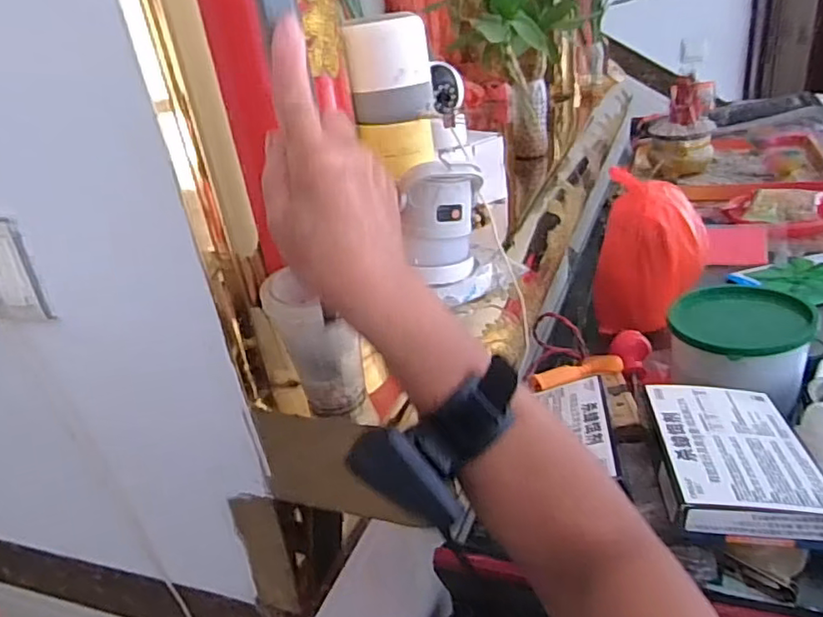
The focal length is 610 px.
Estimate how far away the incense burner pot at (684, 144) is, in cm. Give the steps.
Edges: (648, 148), (713, 148)
Real span ≈ 14.1 cm
Apparent span = 713 − 648 = 65 px
Depth = focal length × real span ÷ apparent span = 610 × 14.1 ÷ 65 = 132.3 cm
